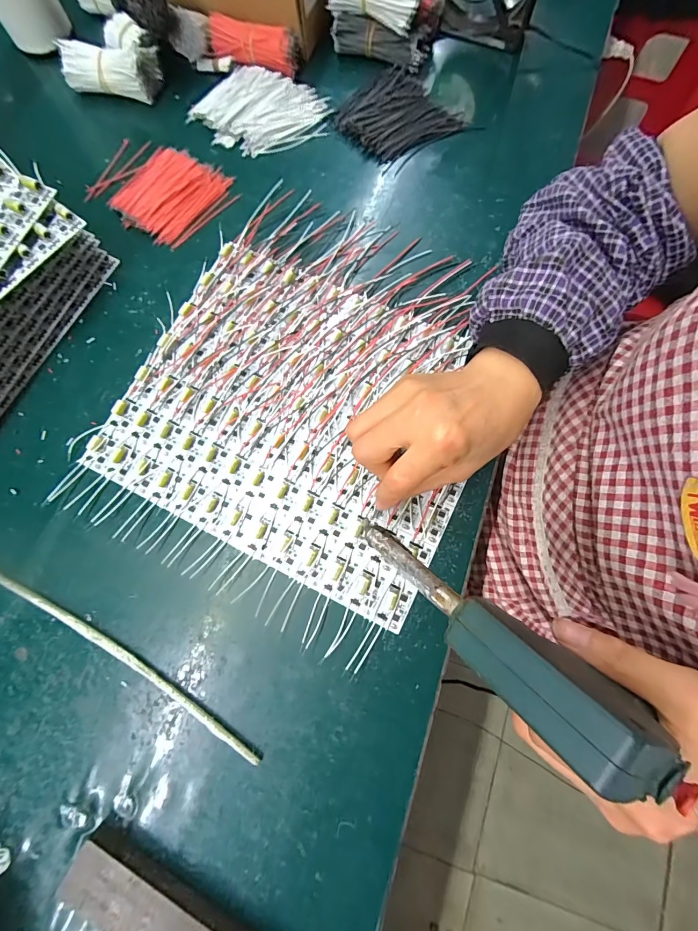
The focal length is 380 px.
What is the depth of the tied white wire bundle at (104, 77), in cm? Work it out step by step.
Endpoints: (61, 67), (163, 78)
Physical size: about 10.7 cm
Size in the image = sqrt((163 - 61)^2 + (78 - 67)^2) = 103 px
Distance = focal length * physical size / size in the image = 380 * 10.7 / 103 = 39.5 cm
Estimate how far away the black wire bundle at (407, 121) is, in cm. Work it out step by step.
Endpoints: (385, 70), (456, 134)
Physical size: about 9.8 cm
Size in the image = sqrt((456 - 385)^2 + (134 - 70)^2) = 96 px
Distance = focal length * physical size / size in the image = 380 * 9.8 / 96 = 38.8 cm
